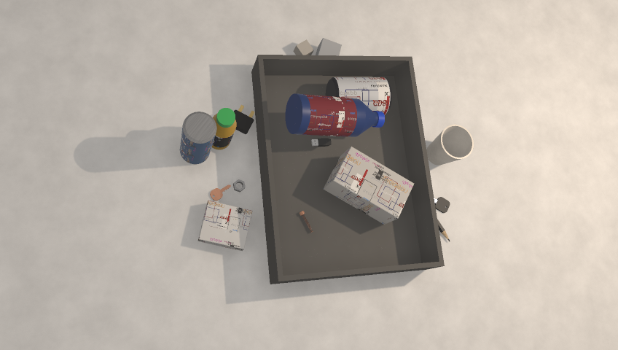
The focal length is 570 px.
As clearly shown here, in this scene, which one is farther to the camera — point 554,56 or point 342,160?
point 554,56

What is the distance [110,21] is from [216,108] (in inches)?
9.76

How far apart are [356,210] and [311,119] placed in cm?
21.6

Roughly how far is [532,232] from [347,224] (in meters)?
0.394

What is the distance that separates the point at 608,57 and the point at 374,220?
0.712 meters

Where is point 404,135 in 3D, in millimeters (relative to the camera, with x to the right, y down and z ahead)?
(188, -77, 1133)

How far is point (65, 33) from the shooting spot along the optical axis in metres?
1.023

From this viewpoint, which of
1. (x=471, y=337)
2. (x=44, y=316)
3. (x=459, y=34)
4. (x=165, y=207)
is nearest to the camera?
(x=44, y=316)

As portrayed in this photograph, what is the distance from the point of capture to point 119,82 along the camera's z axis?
1.026 m

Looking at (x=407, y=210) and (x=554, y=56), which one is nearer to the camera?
(x=407, y=210)

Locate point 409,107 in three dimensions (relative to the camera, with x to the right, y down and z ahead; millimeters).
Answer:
(194, -129, 1102)

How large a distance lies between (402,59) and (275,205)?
383 mm

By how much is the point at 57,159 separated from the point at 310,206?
0.443 m

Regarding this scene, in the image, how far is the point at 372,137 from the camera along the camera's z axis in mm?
1121

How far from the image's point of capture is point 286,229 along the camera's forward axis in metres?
1.034

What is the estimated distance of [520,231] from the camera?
1.156 metres

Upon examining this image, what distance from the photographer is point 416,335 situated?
104.9 cm

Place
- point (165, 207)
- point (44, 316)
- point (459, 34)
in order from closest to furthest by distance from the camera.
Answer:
point (44, 316), point (165, 207), point (459, 34)

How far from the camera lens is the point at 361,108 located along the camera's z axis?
100.0 cm

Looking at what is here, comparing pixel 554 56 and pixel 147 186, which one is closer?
pixel 147 186

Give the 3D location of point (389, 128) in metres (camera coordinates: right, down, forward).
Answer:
(0.159, -0.091, 1.135)

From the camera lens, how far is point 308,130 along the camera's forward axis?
96.7 centimetres

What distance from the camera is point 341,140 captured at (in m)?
1.103
